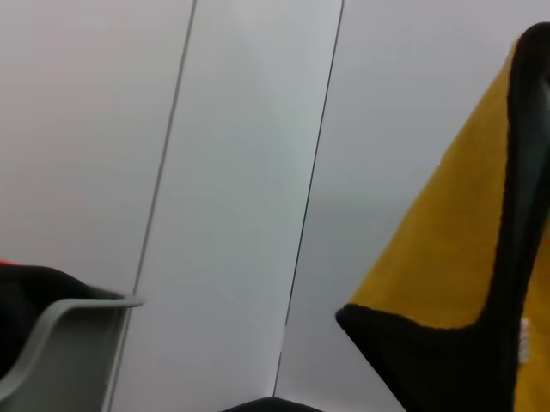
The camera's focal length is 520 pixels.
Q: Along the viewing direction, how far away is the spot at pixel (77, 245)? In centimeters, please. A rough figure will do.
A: 51 cm
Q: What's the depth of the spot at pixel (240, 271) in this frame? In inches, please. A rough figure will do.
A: 29 in
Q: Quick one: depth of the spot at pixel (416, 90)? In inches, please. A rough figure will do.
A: 33 in
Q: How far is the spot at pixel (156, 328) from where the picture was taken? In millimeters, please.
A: 612 mm
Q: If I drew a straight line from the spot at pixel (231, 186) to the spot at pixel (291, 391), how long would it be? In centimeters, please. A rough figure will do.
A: 36 cm
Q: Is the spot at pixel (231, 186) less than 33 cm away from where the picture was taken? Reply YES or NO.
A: NO
